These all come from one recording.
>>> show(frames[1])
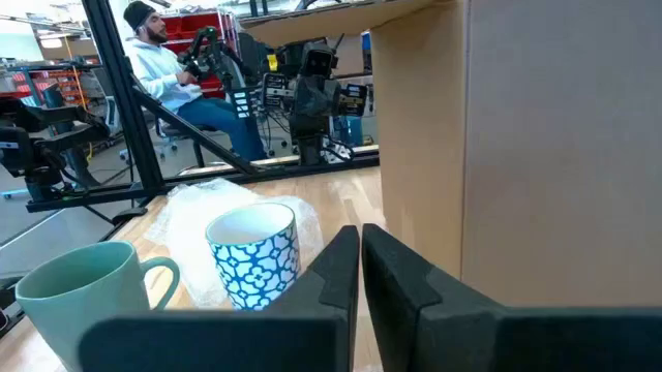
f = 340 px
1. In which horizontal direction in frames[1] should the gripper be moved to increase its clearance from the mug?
right
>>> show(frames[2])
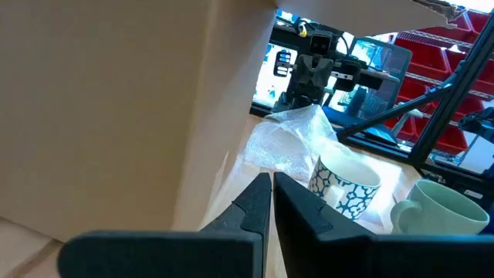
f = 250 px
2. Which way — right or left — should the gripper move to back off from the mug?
left
